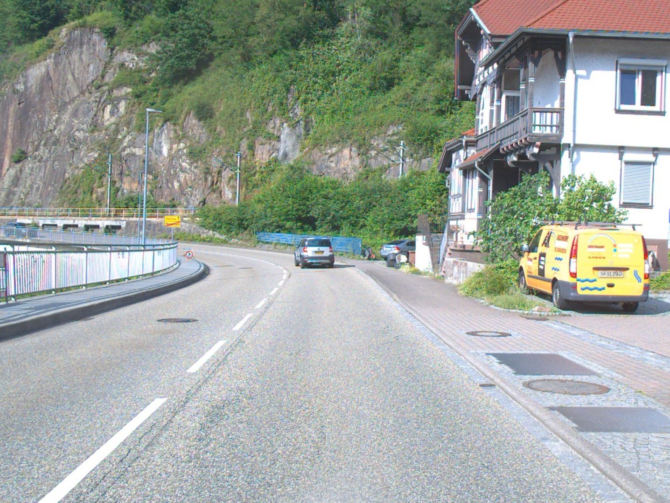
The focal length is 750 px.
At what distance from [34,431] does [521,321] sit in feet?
35.5

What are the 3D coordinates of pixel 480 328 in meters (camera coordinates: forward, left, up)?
(13.96, -2.71, -1.36)

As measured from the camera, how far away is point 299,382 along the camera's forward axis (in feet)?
28.6

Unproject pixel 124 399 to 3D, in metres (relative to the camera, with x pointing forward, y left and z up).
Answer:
(7.71, 2.14, -1.43)

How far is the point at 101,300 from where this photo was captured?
17.8 meters

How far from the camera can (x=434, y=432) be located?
6.35 metres

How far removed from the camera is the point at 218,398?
7.85 m

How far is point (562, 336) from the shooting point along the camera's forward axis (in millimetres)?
12711

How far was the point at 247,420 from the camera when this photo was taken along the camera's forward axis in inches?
267

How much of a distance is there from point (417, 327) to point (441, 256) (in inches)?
635

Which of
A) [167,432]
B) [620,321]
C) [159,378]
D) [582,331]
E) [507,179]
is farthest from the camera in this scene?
[507,179]

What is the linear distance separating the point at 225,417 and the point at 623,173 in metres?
19.2

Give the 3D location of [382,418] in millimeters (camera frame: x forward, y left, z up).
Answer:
(6852, -431, -1440)

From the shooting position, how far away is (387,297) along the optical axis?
21.7 m

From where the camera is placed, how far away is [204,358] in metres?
10.4

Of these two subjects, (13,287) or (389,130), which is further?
(389,130)

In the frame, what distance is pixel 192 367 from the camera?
970 centimetres

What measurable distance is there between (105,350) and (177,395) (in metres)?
3.48

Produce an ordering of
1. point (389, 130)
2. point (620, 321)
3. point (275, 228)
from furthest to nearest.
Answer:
point (389, 130) > point (275, 228) > point (620, 321)

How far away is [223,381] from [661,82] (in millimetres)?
19963

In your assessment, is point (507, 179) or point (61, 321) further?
point (507, 179)

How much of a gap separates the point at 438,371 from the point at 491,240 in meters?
15.6

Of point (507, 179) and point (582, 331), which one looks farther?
point (507, 179)
